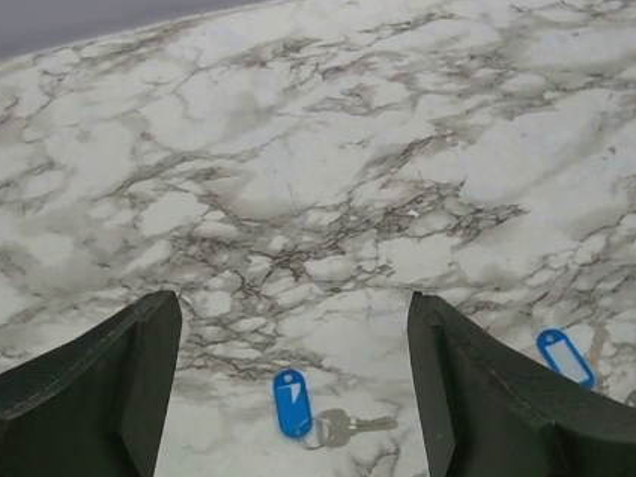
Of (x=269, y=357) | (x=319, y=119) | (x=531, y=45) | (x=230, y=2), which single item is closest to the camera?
(x=269, y=357)

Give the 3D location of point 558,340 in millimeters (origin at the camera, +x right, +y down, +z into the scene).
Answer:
(170, 72, 415)

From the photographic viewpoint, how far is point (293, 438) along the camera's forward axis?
1.280 feet

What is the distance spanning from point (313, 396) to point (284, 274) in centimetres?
9.9

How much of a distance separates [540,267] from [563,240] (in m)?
0.032

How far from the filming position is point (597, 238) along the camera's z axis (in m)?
0.457

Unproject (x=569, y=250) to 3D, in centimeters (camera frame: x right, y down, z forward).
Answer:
(19.4, 0.9, 45.3)

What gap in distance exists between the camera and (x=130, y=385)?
0.364 ft

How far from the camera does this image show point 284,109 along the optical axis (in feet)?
1.819

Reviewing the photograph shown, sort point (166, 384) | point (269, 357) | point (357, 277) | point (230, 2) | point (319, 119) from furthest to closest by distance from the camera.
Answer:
1. point (230, 2)
2. point (319, 119)
3. point (357, 277)
4. point (269, 357)
5. point (166, 384)

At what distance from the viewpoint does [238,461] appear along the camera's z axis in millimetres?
385

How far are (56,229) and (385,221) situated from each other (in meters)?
0.276

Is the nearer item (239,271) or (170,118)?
(239,271)

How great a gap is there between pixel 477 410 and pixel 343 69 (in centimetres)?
52.3

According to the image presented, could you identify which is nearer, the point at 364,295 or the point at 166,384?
the point at 166,384

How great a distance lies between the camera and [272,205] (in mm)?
495

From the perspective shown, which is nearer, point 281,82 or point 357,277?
point 357,277

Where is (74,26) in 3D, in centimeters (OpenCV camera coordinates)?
(-26.1, -22.8, 62.7)

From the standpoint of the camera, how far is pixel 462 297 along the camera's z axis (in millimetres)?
438

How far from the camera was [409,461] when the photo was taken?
378mm

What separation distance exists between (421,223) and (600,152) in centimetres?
17.3

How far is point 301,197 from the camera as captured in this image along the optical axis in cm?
49.7

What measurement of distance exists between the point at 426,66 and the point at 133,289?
0.344 meters
